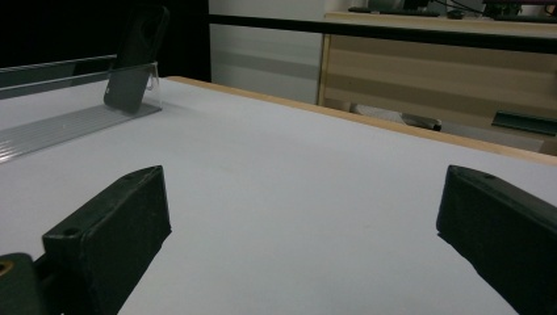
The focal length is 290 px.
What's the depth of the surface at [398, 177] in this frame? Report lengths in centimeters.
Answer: 29.5
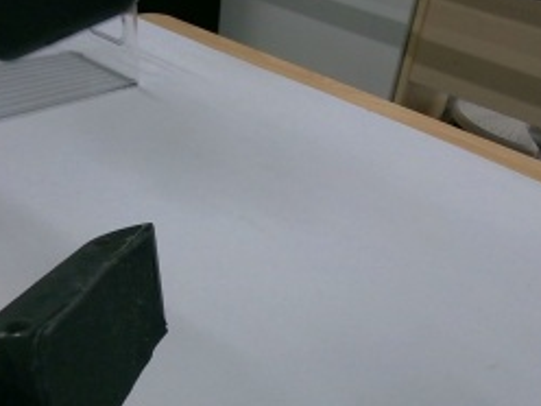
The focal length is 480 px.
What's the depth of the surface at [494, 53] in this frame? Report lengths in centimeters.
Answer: 129.6
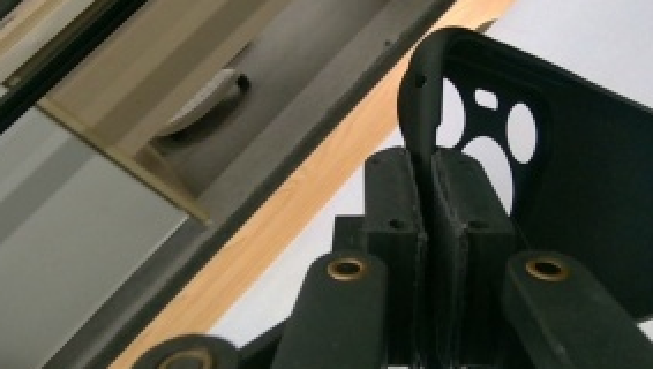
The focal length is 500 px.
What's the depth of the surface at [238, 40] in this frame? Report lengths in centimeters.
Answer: 146.7
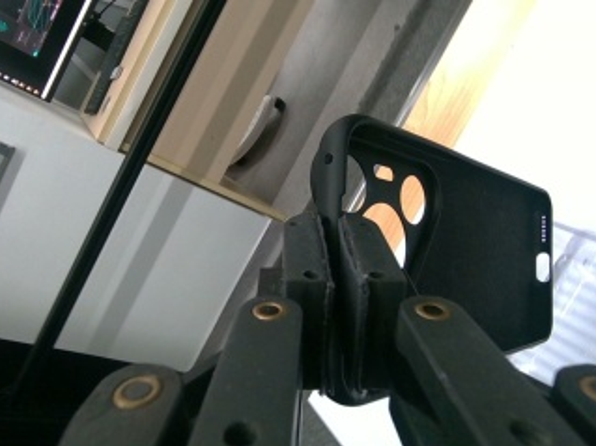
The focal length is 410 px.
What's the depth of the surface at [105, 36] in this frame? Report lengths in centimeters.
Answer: 150.2
